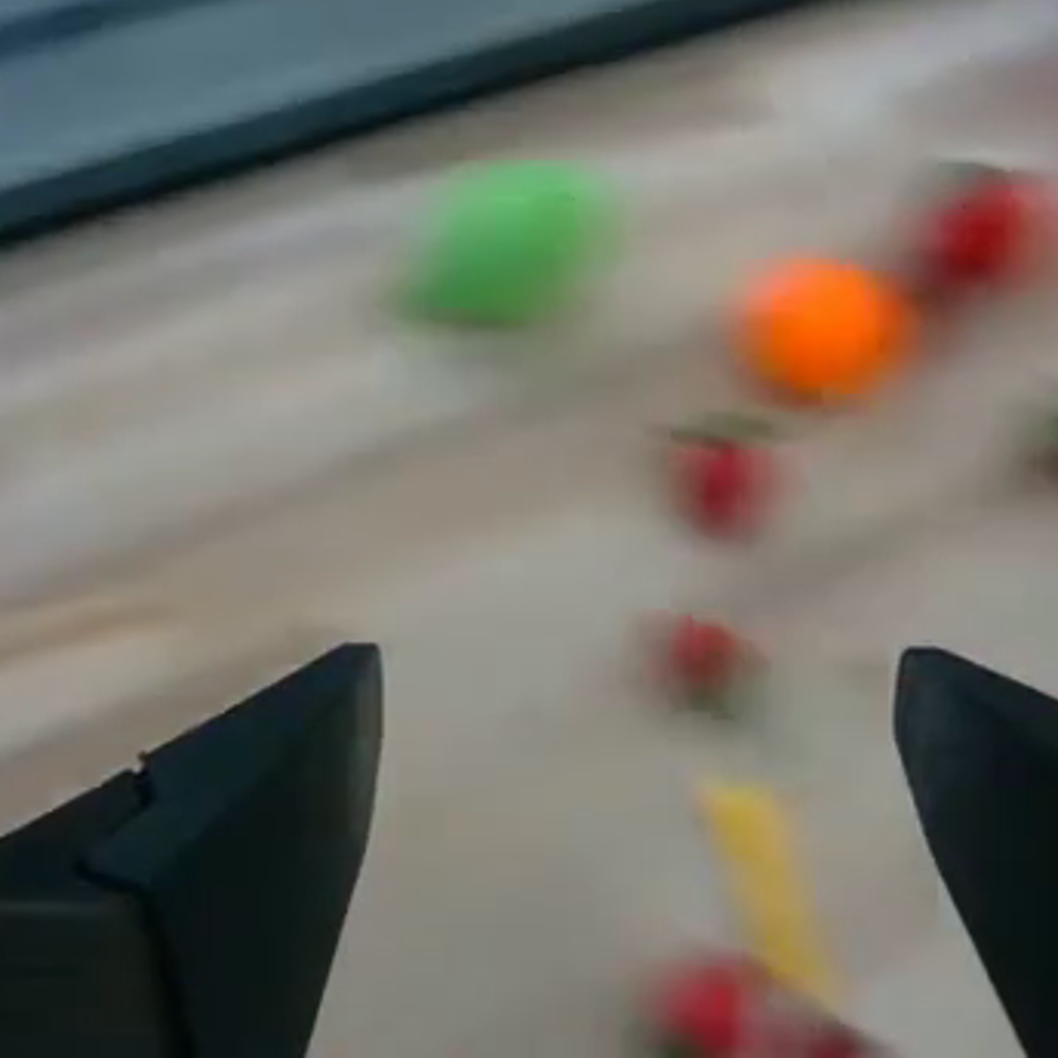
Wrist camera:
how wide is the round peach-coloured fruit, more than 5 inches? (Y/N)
N

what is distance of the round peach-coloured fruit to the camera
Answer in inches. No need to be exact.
14 inches

